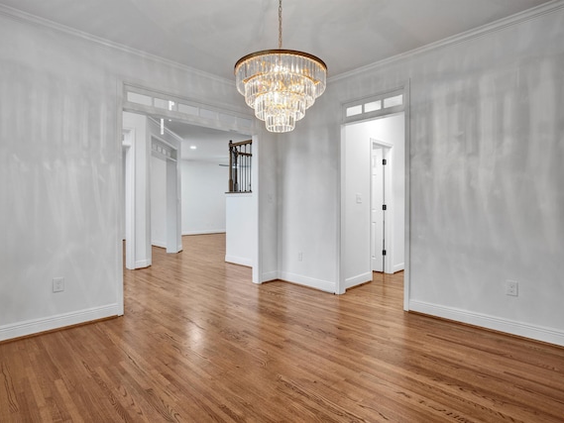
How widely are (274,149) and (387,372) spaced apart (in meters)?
3.43

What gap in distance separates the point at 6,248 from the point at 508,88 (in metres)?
4.54

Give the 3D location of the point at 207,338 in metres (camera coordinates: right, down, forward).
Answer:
(-0.64, 1.08, 2.80)

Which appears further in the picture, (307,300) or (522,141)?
(307,300)

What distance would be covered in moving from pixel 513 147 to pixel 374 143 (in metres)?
2.23

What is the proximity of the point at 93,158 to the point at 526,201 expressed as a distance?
3966 mm

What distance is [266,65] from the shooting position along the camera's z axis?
7.25 ft

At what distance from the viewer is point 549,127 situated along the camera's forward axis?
278 centimetres

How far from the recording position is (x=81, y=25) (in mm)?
2942

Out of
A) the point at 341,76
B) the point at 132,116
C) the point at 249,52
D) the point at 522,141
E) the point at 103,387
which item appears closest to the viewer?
the point at 103,387

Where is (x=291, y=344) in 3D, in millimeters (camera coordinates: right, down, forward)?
(80, 1091, 2713)

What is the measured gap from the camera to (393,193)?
5.44 metres

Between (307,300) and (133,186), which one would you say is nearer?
(307,300)

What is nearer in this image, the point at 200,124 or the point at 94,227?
the point at 94,227

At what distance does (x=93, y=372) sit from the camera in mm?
2209

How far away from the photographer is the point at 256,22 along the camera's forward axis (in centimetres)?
293

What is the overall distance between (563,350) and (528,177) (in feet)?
4.61

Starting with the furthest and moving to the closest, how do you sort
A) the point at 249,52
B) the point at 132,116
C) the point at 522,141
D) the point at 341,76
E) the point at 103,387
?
the point at 132,116 → the point at 341,76 → the point at 249,52 → the point at 522,141 → the point at 103,387

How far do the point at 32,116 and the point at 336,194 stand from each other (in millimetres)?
3264

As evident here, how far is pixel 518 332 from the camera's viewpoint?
115 inches

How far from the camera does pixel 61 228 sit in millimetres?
2997

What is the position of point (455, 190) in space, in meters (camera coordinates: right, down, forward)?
(1.69, -0.20, 3.27)

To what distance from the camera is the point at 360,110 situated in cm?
405
